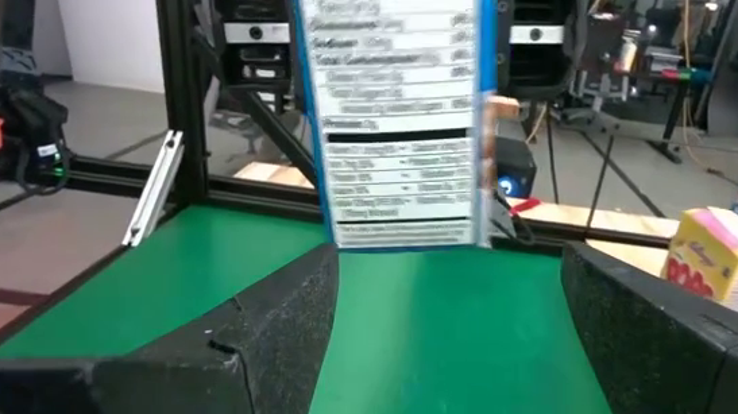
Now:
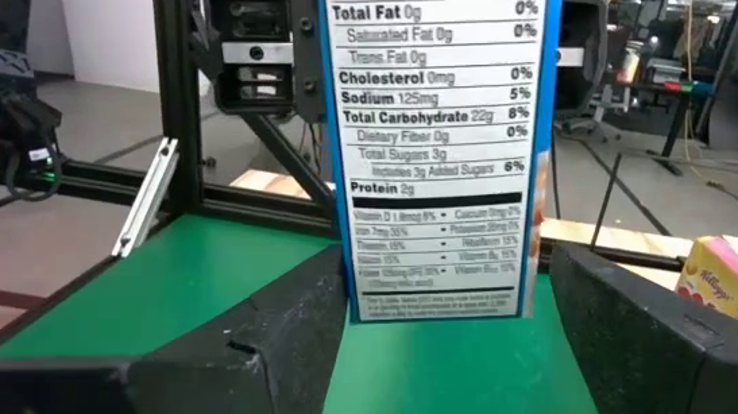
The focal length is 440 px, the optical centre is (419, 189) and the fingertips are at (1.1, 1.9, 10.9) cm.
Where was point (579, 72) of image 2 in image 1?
[560, 49]
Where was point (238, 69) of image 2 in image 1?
[239, 49]
